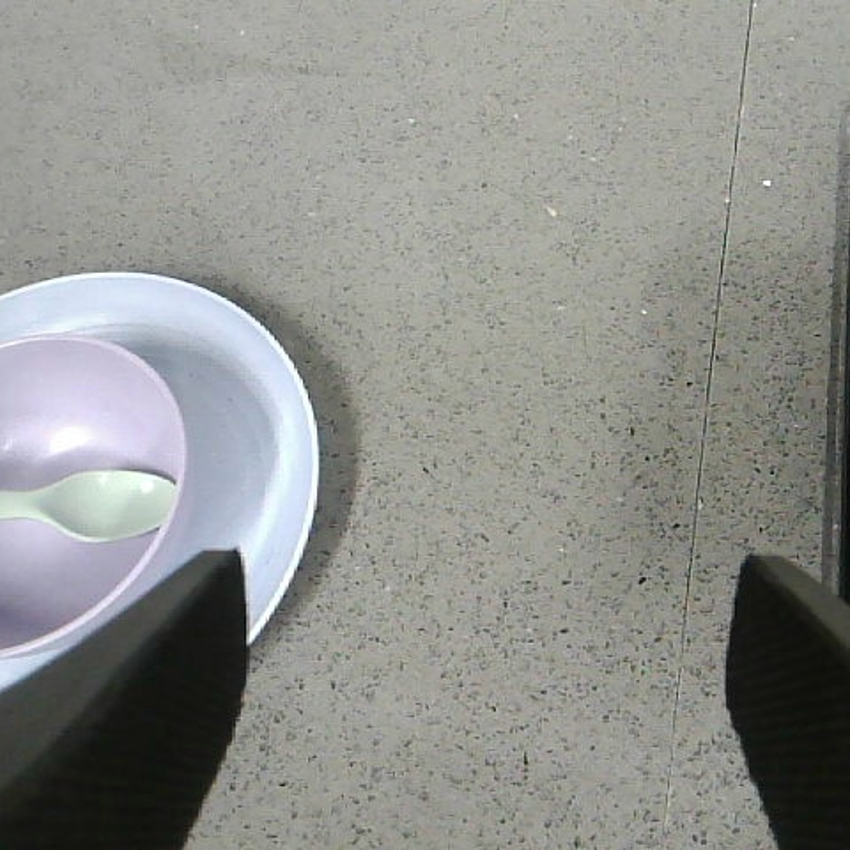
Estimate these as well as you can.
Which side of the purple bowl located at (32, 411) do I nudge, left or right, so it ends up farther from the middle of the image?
right
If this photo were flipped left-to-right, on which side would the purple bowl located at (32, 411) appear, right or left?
right
